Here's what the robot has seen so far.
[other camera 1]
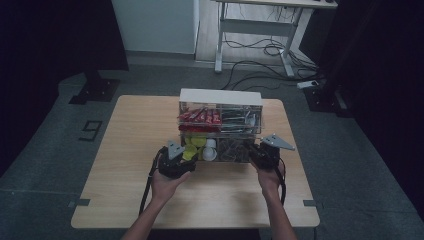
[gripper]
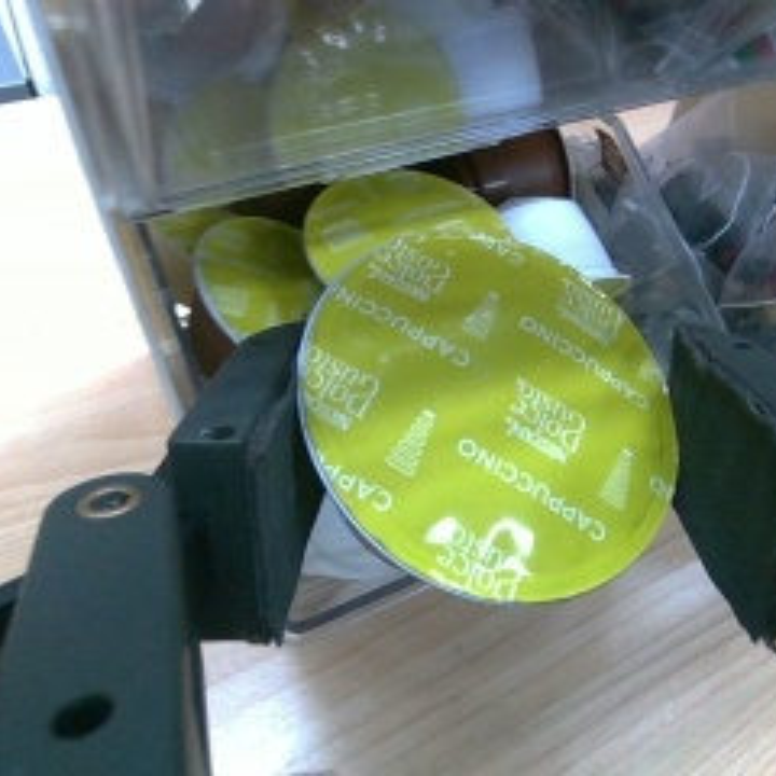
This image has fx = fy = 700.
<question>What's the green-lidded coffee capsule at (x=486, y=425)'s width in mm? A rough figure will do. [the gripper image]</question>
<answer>48 mm, roughly.</answer>
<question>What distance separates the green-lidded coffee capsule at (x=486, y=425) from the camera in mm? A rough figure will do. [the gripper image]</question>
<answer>I'd estimate 82 mm.</answer>
